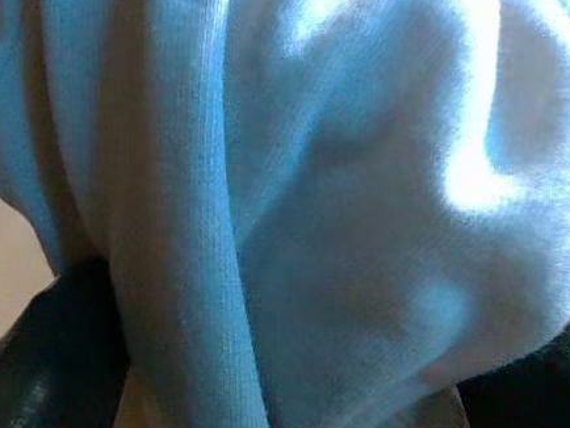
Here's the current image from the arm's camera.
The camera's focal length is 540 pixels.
Prompt: Measure the straight-line distance from point [350, 24] to point [332, 189]. (in centimeters)
Response: 2.0

Prompt: Find the distance between point [22, 393] and the camera. (in centimeters)
Response: 5.9

Prompt: Depth to point [196, 360], please. (in centimeters)
Response: 6.8

Prompt: Depth reading at point [332, 189] (centimeters)?
Response: 6.7

Prompt: What's the depth to point [350, 24] (centimeters)?
Response: 6.5

Prompt: What depth would a depth sensor at the camera report for point [397, 231] (centimeters)?
Response: 6.3

Prompt: How far off is point [296, 223] from whoever took this picture (centimeters)?
Response: 6.9

Prompt: what is distance between point [397, 231] and point [22, 393]
(in centimeters)
Response: 4.7

